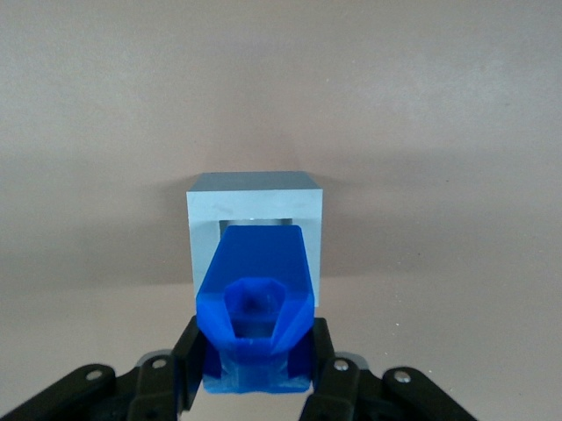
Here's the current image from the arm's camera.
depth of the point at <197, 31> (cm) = 26.5
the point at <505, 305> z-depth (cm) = 36.8
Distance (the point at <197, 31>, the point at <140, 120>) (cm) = 8.5
